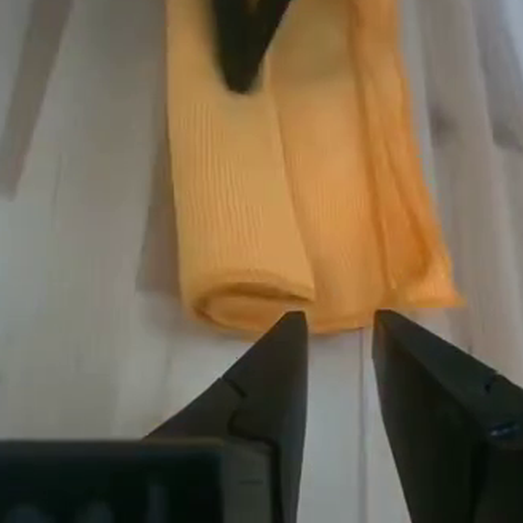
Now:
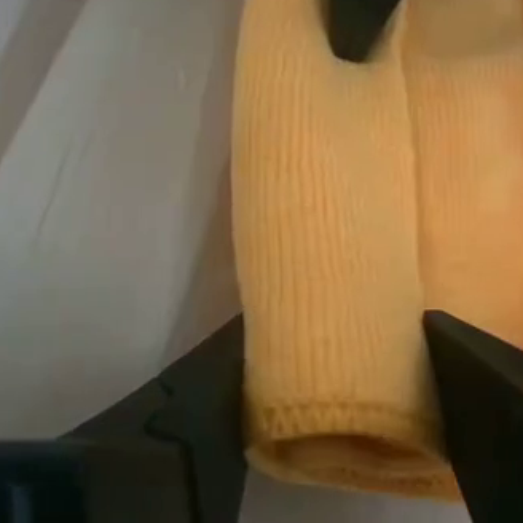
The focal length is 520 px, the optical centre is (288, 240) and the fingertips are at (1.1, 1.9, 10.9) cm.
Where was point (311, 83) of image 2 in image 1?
[216, 111]
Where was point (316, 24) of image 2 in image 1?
[214, 73]
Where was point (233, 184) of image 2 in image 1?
[173, 177]
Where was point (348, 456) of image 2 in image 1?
[250, 301]
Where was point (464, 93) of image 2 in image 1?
[308, 99]
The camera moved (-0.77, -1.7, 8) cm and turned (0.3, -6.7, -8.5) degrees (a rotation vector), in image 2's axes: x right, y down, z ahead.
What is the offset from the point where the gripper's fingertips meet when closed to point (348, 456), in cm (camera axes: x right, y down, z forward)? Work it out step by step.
Same point in image 1: (250, 301)
Lens distortion: small
With the camera's turn undone = (250, 301) rotated by (-0.3, 6.7, 8.5) degrees = (302, 302)
Parallax in y = 302 − 456 = -154 px
Pixels from centre = 302 − 240 = 62 px
Depth = (focal length × move down − pixels from centre × move ahead) / parallax = (520 × (-1.7) − 62 × 8) / (-154) = (-884 − 496) / (-154) = -1380 / (-154) = 9.0 cm
Right of the camera = (x − centre x) × depth / focal length = (348 − 288) × 9.0 / 520 = 1.0 cm
Down from the camera = (y − centre y) × depth / focal length = (456 − 240) × 9.0 / 520 = 3.7 cm
Offset = (right, down, depth) − fingertips = (1.0, 3.7, 9.0) − (1.1, 1.9, 10.9) = (-0.1, 1.8, -1.9) cm
Between the fingers? maybe
